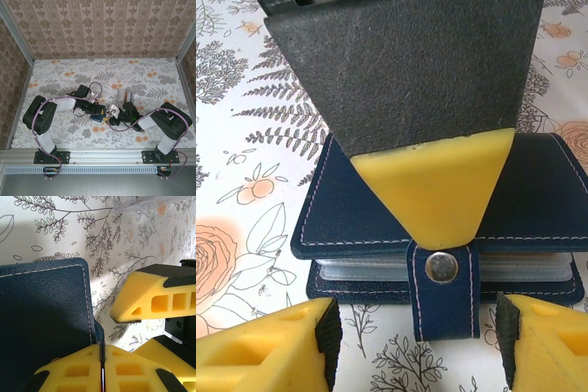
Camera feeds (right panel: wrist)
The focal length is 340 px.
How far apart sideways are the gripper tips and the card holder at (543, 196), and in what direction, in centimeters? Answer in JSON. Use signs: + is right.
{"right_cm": 4.4}
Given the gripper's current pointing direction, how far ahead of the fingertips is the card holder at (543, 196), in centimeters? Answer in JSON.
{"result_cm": 3.5}
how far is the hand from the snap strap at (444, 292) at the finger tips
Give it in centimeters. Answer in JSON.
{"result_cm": 1.1}
